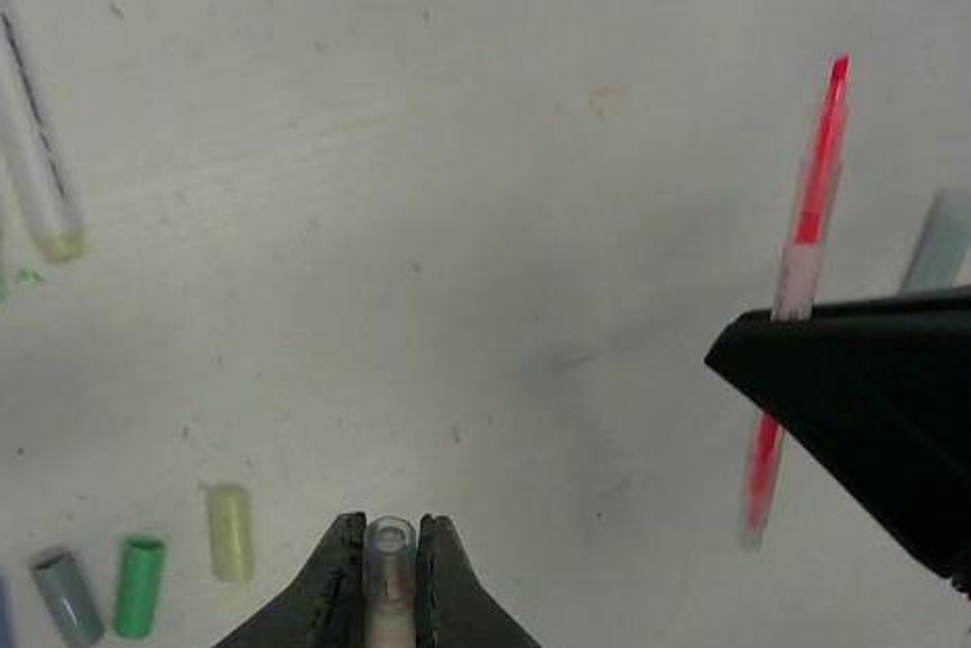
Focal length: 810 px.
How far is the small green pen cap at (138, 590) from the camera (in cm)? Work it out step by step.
Actual span ~ 3.4 cm
Edges: (132, 639), (146, 536)
Apparent span = sqrt((146 - 132)**2 + (639 - 536)**2) = 104 px
Distance from the camera = focal length * actual span / apparent span = 810 * 3.4 / 104 = 26.5 cm
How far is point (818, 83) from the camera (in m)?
0.384
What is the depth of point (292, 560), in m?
0.294
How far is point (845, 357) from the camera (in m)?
0.203
